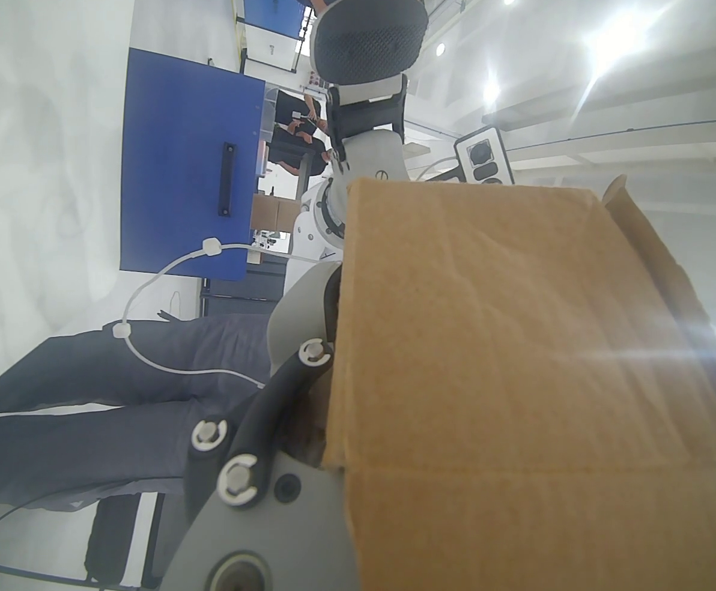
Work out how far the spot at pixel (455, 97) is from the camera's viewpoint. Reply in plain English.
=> Its depth is about 5.75 meters.
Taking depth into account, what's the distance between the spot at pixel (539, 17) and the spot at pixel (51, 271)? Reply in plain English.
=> It's about 6.00 meters.
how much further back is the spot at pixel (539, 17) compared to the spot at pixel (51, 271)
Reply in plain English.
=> The spot at pixel (539, 17) is 3.44 meters farther back.
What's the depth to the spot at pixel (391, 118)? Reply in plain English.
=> Depth: 0.17 meters.
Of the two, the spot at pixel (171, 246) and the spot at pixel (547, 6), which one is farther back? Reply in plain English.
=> The spot at pixel (547, 6) is the more distant one.
